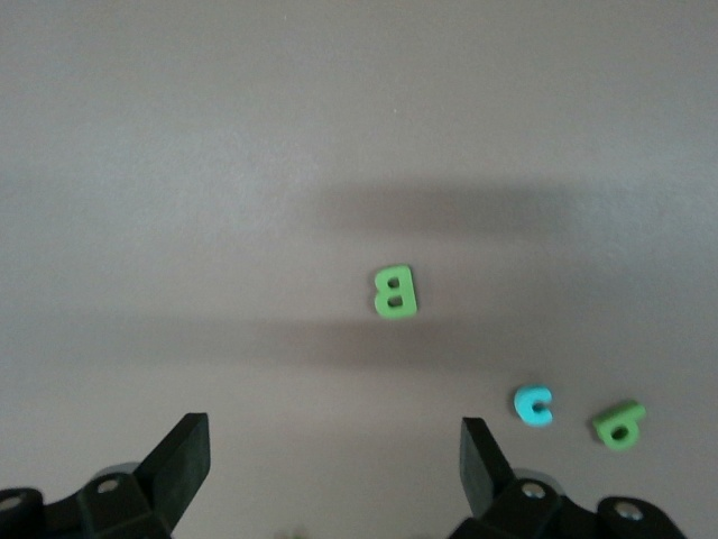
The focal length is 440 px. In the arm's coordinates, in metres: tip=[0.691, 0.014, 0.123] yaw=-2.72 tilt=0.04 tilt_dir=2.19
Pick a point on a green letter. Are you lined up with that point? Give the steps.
Green letter: pixel (395, 302)
Going straight down, the gripper lands at: (345, 342)
Error right in the image: about 0.033 m
Error up in the image: about 0.027 m
Image right, in the arm's axes = (cos(yaw), sin(yaw)) = (cos(-2.72), sin(-2.72)) = (-0.912, -0.409)
Image up, in the arm's axes = (-sin(yaw), cos(yaw)) = (0.409, -0.912)
Move = error right * image right + error up * image up = 0.033 * (-0.912, -0.409) + 0.027 * (0.409, -0.912) = (-0.019, -0.038) m
Goal = tip + move = (0.691, 0.014) + (-0.019, -0.038) = (0.672, -0.024) m
Length of the move = sqrt((-0.019)^2 + (-0.038)^2) = 0.042 m
Lined up (within 0.02 m)? 0.042 >= 0.02, so no
